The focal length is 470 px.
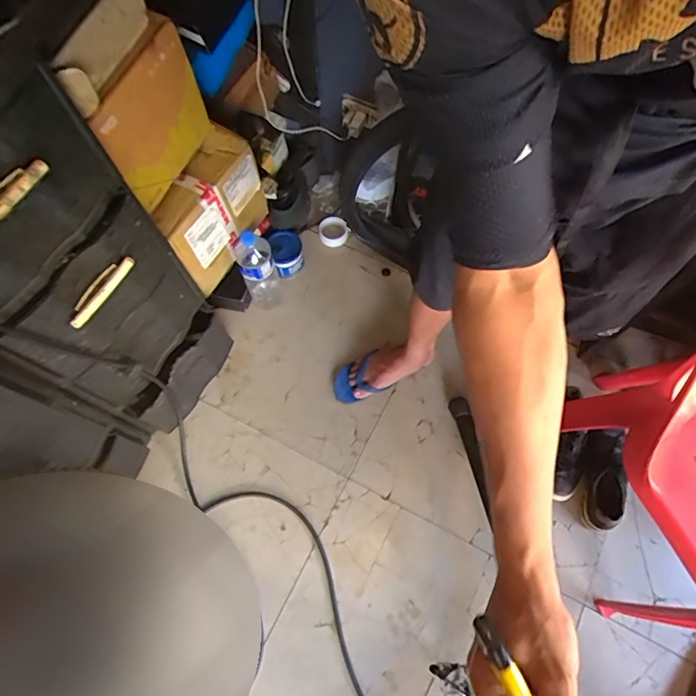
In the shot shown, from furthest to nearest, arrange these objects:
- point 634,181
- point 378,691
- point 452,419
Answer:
point 452,419 → point 378,691 → point 634,181

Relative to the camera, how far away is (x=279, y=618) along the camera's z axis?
105.1cm

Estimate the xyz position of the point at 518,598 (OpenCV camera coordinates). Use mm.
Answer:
(125, 184, 343)

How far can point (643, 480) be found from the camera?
74.2cm

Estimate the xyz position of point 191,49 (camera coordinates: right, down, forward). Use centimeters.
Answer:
(-31.4, -59.9, 95.4)

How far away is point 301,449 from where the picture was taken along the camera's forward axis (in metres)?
1.221

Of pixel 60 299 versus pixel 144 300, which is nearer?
pixel 60 299

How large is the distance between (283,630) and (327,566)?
6.30 inches

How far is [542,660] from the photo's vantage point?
0.320 meters

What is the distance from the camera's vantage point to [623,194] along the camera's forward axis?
53.9cm

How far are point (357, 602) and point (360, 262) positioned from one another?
2.951 feet

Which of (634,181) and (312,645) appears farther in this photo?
(312,645)

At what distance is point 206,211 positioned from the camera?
98.5 cm

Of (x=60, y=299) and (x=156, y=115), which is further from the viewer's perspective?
(x=156, y=115)

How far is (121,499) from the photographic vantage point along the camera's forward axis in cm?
91.8

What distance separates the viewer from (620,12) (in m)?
0.211

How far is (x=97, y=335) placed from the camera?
837mm

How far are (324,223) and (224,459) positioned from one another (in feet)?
2.422

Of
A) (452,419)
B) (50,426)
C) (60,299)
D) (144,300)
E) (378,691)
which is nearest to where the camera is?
(60,299)

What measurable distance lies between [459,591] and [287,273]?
92.4 cm

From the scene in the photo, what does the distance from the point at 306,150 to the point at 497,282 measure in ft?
3.679

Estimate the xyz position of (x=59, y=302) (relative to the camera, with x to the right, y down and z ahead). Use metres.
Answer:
(-0.440, -0.069, 0.721)

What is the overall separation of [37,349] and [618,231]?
846 millimetres
